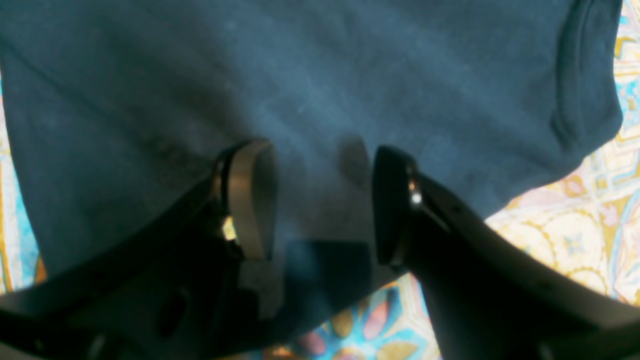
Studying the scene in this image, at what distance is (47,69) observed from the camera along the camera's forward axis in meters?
0.109

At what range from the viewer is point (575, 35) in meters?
0.144

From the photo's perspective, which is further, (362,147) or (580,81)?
(580,81)

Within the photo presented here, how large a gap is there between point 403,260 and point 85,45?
0.152 meters

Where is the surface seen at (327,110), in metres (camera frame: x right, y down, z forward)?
(0.003, -0.030, 0.119)

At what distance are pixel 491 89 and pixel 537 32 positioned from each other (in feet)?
0.149

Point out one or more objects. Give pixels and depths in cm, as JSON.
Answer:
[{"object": "t-shirt", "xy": [325, 75], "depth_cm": 12.1}]

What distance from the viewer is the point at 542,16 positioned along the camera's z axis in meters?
0.146

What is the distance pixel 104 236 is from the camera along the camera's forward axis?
4.13 inches

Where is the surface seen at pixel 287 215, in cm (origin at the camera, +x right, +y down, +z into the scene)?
(-1.4, 1.4, 11.3)

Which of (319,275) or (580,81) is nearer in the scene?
(319,275)

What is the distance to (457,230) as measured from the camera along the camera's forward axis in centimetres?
6.7

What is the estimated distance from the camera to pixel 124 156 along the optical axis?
0.108 m

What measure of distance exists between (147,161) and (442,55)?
14.0 cm

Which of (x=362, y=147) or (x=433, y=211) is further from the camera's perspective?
(x=362, y=147)

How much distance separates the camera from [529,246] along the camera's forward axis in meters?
0.133

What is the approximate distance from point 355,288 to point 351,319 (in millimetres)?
17

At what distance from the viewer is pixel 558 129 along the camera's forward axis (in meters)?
0.138
